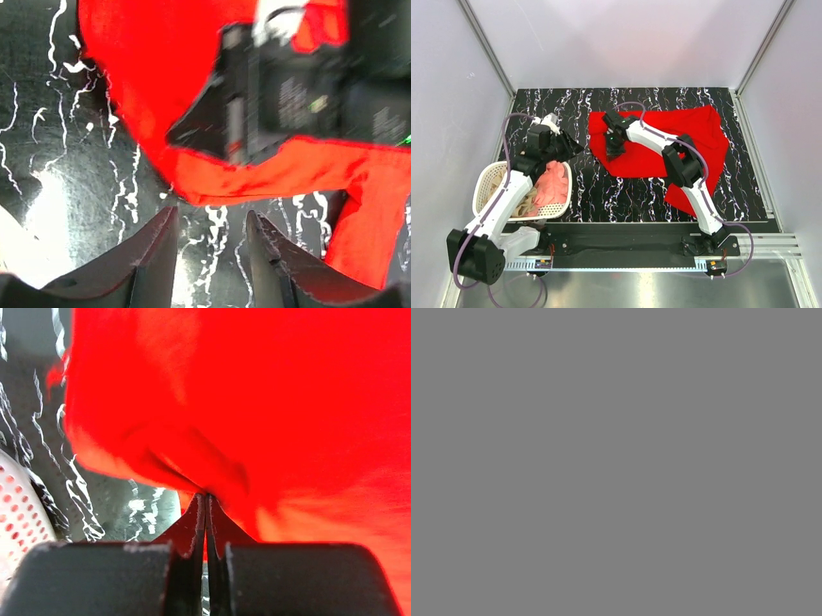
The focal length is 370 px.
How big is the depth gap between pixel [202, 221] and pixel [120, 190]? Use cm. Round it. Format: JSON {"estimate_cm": 5}
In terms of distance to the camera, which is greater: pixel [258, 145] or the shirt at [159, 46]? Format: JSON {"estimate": "shirt at [159, 46]"}
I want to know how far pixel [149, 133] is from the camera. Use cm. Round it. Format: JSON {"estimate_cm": 33}
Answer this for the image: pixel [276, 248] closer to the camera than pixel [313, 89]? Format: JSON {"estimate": true}
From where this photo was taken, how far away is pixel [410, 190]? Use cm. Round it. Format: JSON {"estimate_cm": 61}
